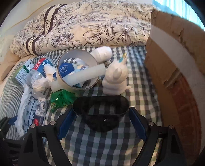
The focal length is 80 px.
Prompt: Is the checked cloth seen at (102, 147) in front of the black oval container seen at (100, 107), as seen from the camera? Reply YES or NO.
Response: YES.

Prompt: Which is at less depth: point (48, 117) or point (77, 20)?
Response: Point (48, 117).

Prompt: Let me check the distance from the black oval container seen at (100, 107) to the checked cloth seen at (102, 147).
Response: Roughly 2.8 inches.

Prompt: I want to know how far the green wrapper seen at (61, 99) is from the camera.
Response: Roughly 5.1 inches.

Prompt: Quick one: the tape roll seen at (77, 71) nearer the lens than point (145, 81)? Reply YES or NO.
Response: YES.

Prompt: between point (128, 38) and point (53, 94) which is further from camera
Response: Point (128, 38).

